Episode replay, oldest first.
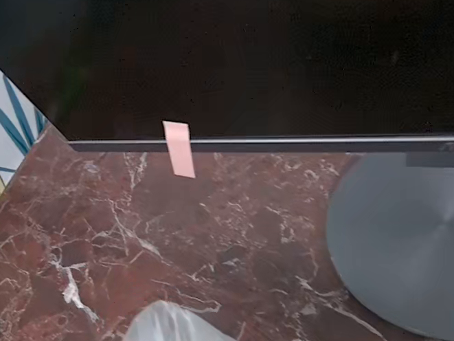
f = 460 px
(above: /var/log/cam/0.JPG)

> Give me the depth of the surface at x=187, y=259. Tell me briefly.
Its depth is about 20.9 inches.
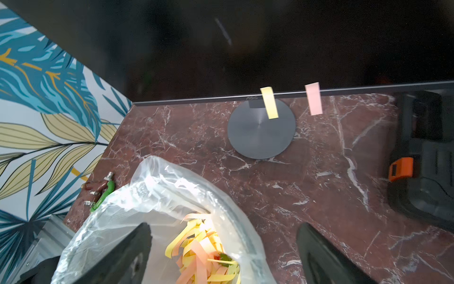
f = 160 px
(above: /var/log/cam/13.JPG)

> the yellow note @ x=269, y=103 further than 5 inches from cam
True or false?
True
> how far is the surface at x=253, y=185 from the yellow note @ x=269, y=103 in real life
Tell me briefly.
Approximately 8.2 inches.
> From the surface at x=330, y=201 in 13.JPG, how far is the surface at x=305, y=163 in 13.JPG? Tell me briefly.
I get 3.7 inches.
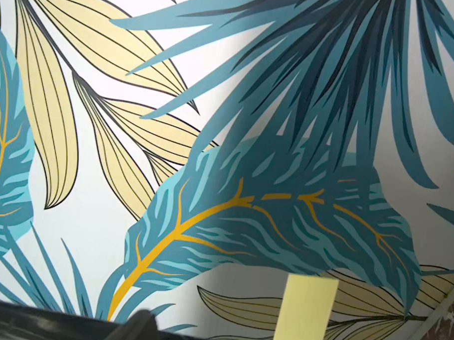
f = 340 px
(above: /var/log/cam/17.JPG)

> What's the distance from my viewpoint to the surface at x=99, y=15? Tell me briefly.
About 14.8 inches from the camera.
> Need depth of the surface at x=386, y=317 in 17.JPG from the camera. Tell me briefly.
It's about 20.5 inches away.
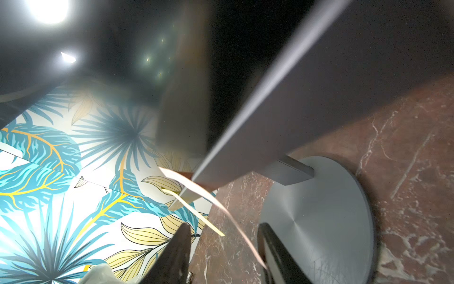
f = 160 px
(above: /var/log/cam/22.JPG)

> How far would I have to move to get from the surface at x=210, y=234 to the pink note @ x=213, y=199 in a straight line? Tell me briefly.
Just about 22.8 inches.
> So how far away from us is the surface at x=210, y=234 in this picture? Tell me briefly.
It's roughly 23.8 inches from the lens.
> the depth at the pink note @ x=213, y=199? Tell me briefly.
4.3 inches.
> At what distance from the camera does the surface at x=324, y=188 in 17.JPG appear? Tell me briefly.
Somewhere near 16.7 inches.
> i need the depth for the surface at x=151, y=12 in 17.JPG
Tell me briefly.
Its depth is about 14.2 inches.
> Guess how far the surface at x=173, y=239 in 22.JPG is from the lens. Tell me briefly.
3.1 inches from the camera.
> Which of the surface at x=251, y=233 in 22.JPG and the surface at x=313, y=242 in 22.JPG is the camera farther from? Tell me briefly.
The surface at x=251, y=233 in 22.JPG is the farther one.
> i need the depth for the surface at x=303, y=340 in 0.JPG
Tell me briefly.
Somewhere near 17.9 inches.
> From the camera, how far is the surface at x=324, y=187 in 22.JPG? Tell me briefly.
Its depth is about 8.2 inches.
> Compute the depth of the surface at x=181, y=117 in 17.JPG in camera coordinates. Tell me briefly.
16.5 inches from the camera.
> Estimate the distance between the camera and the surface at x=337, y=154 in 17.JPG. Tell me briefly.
The surface at x=337, y=154 in 17.JPG sits about 15.5 inches away.
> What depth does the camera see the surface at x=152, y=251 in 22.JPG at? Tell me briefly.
Its depth is about 27.8 inches.
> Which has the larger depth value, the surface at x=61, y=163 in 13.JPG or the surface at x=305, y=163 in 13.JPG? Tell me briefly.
The surface at x=61, y=163 in 13.JPG is the more distant one.
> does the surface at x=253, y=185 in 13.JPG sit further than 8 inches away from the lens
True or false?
True
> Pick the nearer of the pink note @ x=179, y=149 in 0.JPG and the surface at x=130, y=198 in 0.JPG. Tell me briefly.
The pink note @ x=179, y=149 in 0.JPG is closer.
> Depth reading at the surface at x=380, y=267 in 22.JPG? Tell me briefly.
Around 5.5 inches.
